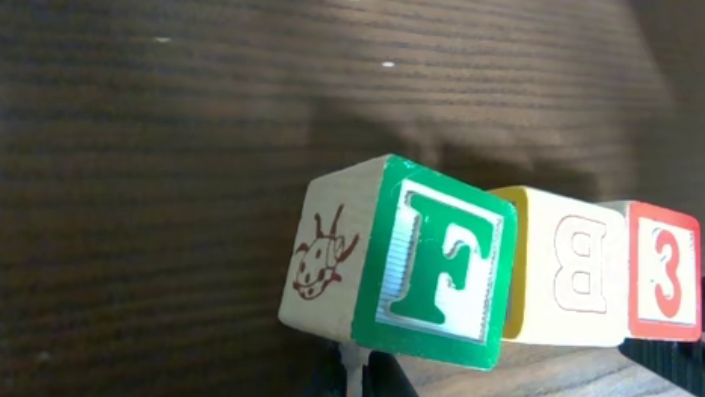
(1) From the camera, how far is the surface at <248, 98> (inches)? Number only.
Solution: 4.0
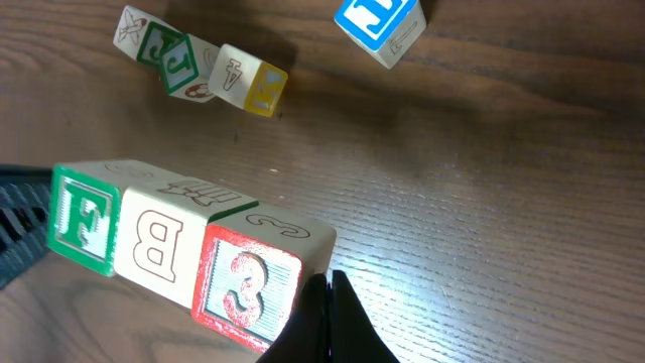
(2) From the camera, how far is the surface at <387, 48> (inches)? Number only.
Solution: 6.1
